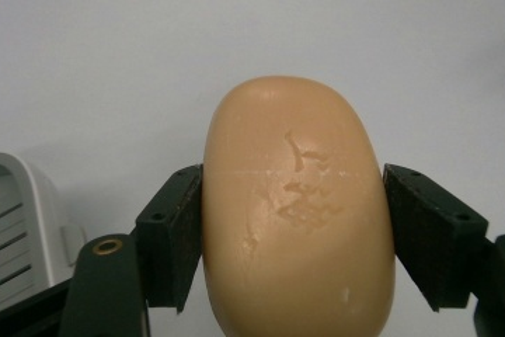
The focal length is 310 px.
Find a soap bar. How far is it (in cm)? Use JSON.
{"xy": [298, 252], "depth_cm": 7.5}
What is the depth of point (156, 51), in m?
0.26
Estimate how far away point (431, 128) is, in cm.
23.7
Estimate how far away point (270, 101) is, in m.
0.09
